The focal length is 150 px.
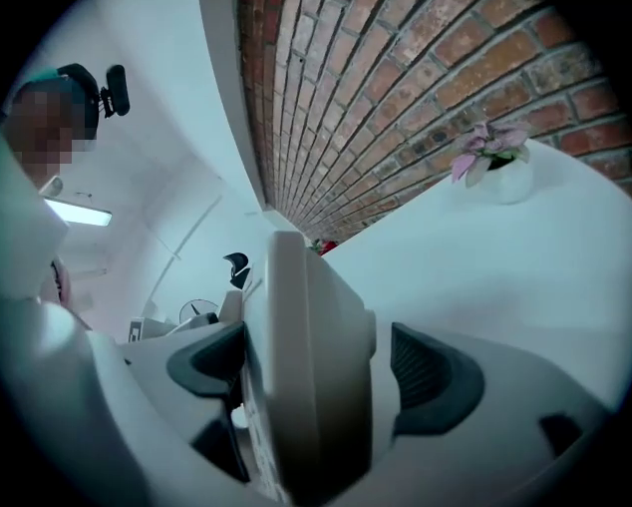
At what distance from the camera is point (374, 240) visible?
28.8cm

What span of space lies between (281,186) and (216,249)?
1589mm

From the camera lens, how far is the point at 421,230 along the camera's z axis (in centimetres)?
18.8

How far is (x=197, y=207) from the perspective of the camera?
1.95 meters

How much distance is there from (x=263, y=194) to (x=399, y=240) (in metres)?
1.73

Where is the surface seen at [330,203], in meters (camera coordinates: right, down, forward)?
(0.086, -0.298, 0.863)

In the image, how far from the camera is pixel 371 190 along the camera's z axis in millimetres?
539

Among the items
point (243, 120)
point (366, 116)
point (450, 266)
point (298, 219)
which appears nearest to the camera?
point (450, 266)

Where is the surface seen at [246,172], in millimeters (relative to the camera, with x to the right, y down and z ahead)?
(-500, -586, 953)

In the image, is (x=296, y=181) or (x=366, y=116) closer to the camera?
(x=366, y=116)

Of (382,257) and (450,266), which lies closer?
(450,266)

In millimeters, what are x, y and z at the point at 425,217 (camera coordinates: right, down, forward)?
(164, -54, 194)

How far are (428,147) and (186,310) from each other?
2.70 m

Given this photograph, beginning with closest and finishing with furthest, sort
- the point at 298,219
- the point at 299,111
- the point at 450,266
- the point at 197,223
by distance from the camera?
the point at 450,266 → the point at 299,111 → the point at 298,219 → the point at 197,223

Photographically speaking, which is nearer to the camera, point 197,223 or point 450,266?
point 450,266

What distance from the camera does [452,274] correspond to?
0.12 metres

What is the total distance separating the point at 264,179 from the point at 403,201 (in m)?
1.24

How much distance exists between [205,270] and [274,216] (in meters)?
1.36

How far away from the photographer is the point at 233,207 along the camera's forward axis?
2084 millimetres

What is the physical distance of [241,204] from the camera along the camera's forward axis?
6.923 feet

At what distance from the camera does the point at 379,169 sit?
0.43m

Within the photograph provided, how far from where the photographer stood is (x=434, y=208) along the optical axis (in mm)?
185

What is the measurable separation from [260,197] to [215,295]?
65.36 inches
